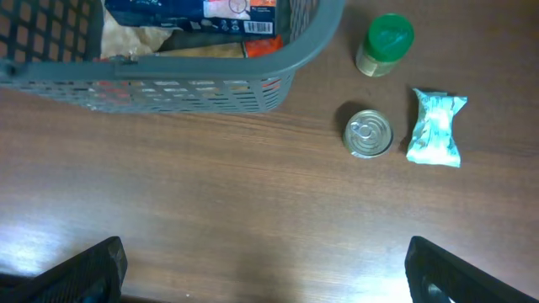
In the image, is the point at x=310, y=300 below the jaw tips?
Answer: Yes.
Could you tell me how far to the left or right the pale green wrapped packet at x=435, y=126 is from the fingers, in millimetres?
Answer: Just about 266 millimetres right.
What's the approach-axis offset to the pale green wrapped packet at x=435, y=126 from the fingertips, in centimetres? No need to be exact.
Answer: Something like 34 centimetres.
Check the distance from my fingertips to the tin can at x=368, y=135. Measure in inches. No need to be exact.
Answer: The tin can at x=368, y=135 is 15 inches away.
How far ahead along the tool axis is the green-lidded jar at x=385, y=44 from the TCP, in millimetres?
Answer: 357 millimetres or so.
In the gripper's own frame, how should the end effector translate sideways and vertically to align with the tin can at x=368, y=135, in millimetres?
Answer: The alignment correction needed for the tin can at x=368, y=135 in the gripper frame is 160 millimetres right and 88 millimetres down.
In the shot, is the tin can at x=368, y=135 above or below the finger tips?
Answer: In the shot, the tin can at x=368, y=135 is above the finger tips.
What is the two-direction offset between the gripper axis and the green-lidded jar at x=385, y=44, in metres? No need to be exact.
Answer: Move the gripper 0.17 metres right and 0.05 metres up.
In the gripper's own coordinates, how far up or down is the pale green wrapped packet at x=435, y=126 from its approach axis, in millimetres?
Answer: It's 73 millimetres down.
